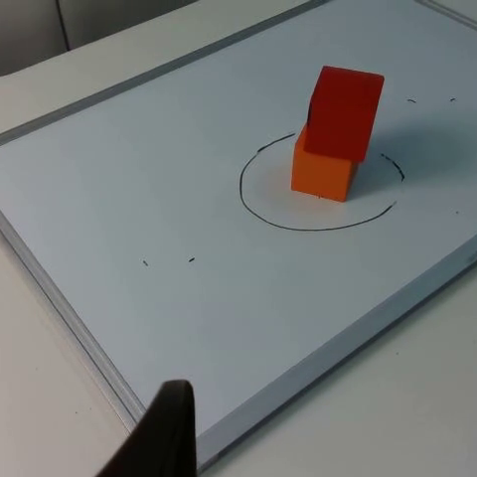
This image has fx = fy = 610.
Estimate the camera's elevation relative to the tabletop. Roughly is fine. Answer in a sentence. It's 38 centimeters up.
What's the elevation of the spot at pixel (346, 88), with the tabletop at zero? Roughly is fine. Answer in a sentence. It's 11 centimeters up.
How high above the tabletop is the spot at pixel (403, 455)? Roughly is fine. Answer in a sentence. Its height is 0 centimeters.
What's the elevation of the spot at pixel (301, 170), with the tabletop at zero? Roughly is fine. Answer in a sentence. It's 4 centimeters up.
